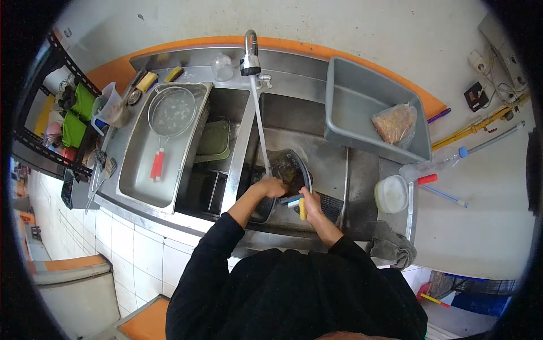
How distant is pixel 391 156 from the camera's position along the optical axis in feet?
1.980

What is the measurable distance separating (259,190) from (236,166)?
0.450 ft

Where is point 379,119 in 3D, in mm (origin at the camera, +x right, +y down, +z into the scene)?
(428, -210, 597)

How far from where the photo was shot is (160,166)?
1.893 ft

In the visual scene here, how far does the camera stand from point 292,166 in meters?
0.700

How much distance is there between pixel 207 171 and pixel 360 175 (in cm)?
74.3

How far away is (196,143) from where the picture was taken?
2.146 feet

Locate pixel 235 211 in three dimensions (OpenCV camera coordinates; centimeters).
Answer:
(-9.8, 9.8, 41.2)

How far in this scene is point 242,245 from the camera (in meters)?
0.468

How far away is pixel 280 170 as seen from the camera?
68.9 cm

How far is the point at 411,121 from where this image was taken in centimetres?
54.6

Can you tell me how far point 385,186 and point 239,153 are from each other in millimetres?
533

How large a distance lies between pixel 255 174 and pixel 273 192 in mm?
366

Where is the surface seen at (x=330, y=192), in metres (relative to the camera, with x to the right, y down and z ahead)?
(0.290, 0.110, 0.870)

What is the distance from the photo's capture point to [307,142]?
90.9 cm

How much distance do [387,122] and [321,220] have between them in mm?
484

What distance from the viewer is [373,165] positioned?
63.9cm

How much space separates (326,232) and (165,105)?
2.604 feet
